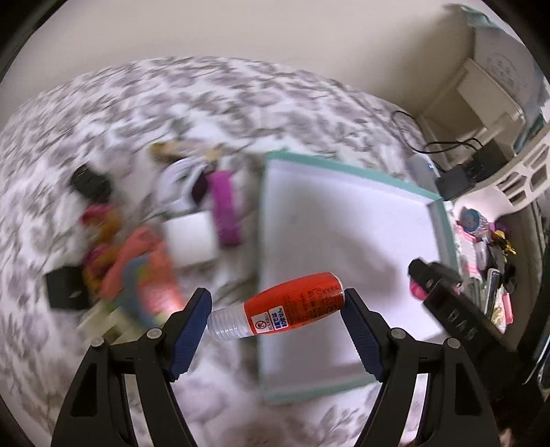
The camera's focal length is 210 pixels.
Edge to edge, how wide is the orange glue bottle @ (291, 304)? Use a full sentence.
The orange glue bottle @ (291, 304) is approximately 24 millimeters in width.
If I'm looking through this camera, how far away is the orange glue bottle @ (291, 304)? Use a full sentence.
Relative to the camera, the orange glue bottle @ (291, 304) sits at a depth of 101 millimeters.
